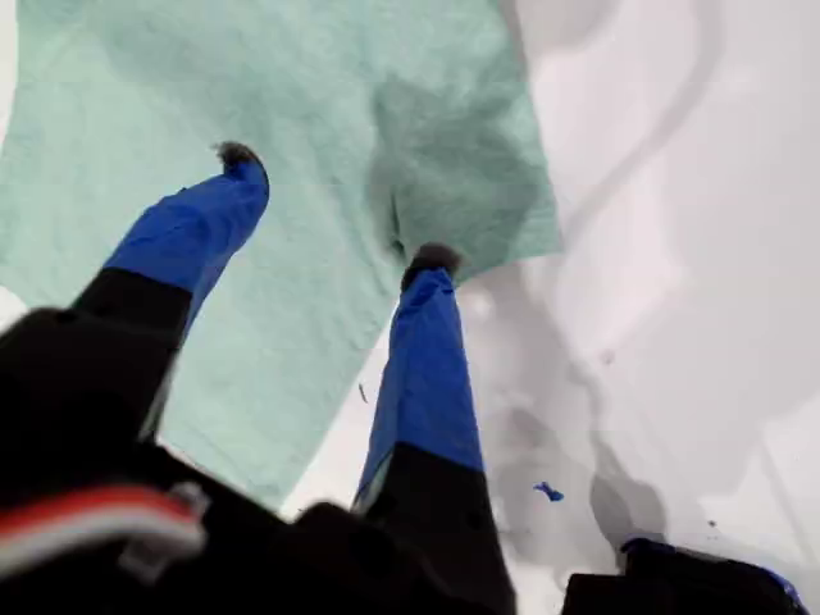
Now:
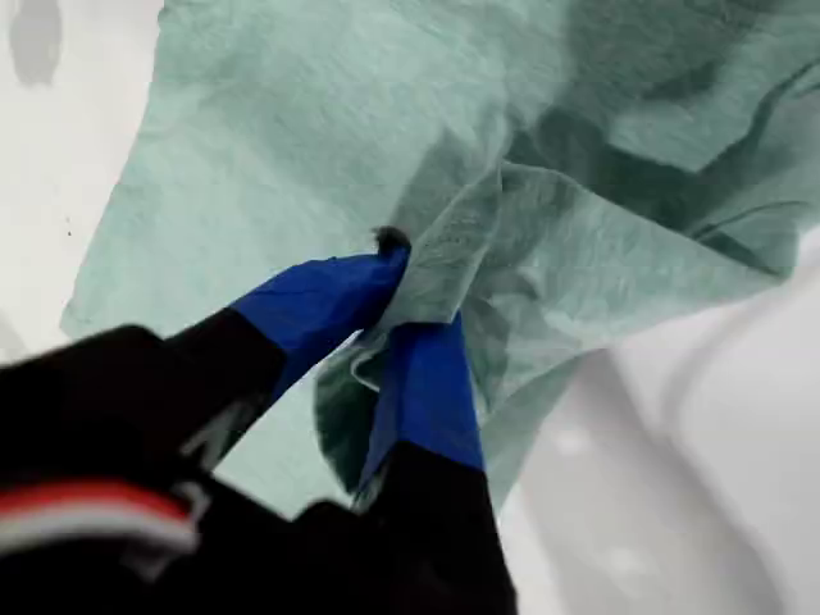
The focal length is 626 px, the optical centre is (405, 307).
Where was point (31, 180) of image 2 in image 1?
out of view
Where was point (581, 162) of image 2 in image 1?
out of view
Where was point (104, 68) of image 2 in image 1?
out of view
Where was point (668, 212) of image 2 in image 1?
out of view
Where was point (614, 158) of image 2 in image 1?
out of view
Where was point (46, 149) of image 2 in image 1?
out of view
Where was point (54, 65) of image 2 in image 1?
out of view
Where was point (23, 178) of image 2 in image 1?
out of view
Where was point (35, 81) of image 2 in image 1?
out of view
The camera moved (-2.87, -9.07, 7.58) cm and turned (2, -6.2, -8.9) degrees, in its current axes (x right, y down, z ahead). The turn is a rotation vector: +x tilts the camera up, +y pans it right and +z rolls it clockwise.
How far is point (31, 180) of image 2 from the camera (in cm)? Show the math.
Same point in image 1: out of view, so can't triangulate
Depth ≈ 38.6 cm
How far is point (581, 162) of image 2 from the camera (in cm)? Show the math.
Same point in image 1: out of view, so can't triangulate
Depth ≈ 17.9 cm
